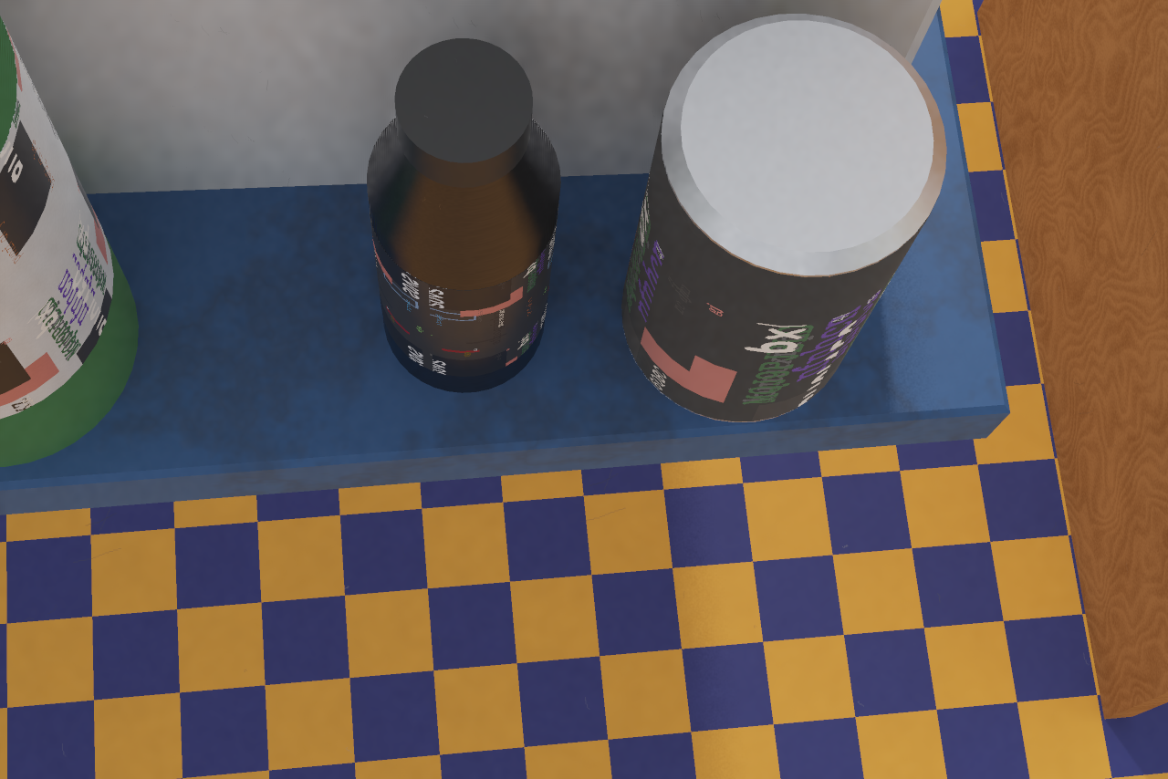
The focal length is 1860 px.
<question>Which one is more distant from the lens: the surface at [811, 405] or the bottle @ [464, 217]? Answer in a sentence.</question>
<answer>From the camera's viewpoint, the farther of the surface at [811, 405] and the bottle @ [464, 217] is the surface at [811, 405].</answer>
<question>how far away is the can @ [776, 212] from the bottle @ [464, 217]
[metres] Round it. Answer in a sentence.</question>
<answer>Measured point to point, the bottle @ [464, 217] and the can @ [776, 212] are 0.07m apart.</answer>
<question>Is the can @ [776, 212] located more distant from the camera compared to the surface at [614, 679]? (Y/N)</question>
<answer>N</answer>
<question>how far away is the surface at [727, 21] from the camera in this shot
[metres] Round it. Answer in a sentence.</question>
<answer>The distance from the camera to the surface at [727, 21] is 0.47m.</answer>
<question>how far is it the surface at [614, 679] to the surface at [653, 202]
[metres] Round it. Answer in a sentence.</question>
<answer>As the crow flies, the surface at [614, 679] to the surface at [653, 202] is 0.85m.</answer>
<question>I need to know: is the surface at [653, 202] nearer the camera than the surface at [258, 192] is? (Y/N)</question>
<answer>Y</answer>
